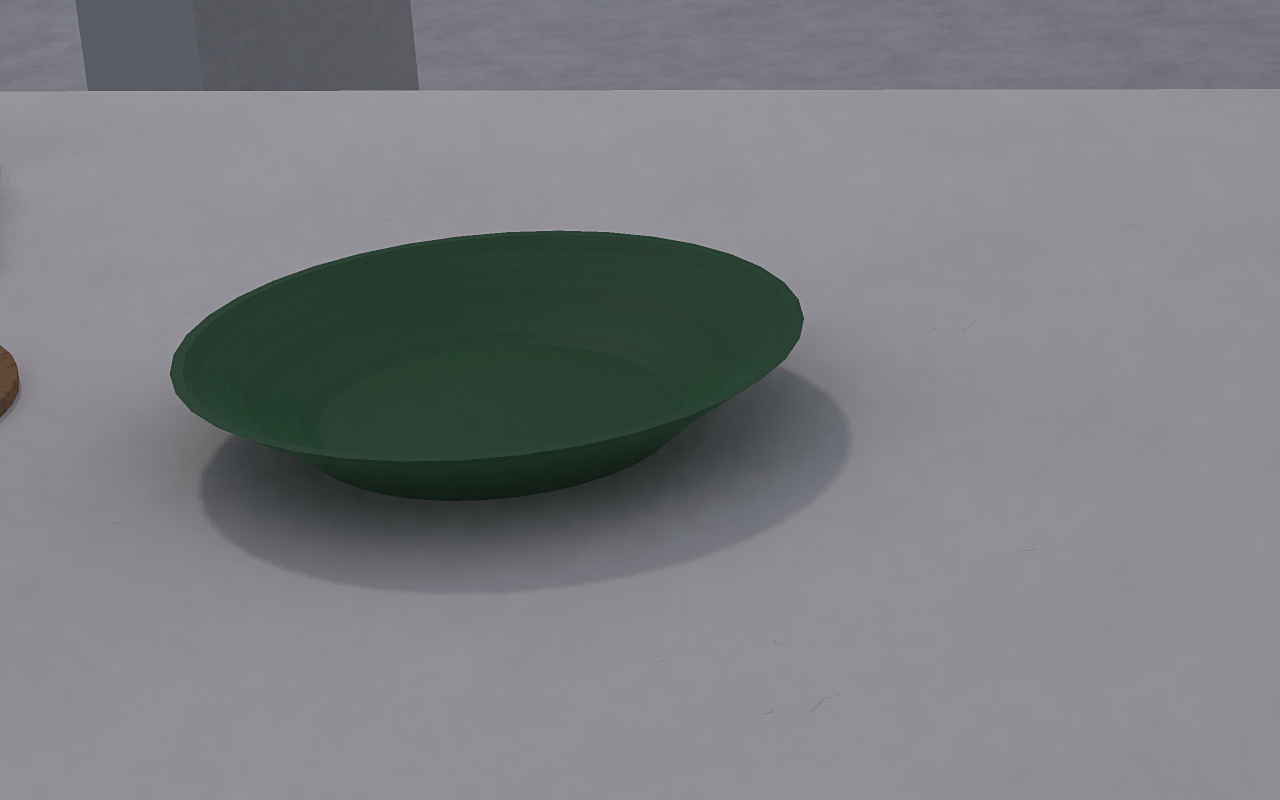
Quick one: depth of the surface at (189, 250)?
Approximately 99.6 centimeters.
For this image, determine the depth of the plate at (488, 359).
Maybe 88.5 centimeters.
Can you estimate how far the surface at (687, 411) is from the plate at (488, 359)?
I get 10.8 centimeters.
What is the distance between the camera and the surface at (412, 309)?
Looks like 90.0 centimeters.
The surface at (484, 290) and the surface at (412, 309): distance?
The distance is about 2.0 centimeters.
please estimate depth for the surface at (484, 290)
Approximately 90.5 centimeters.
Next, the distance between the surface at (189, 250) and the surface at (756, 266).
About 19.8 centimeters.
